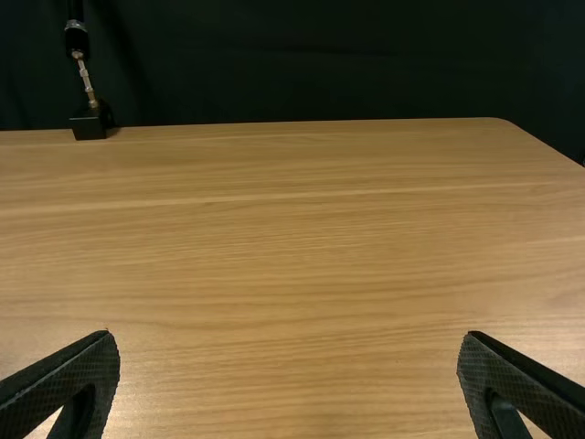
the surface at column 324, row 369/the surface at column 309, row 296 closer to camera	the surface at column 324, row 369
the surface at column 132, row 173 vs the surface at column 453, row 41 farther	the surface at column 453, row 41
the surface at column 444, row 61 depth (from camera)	0.628 m
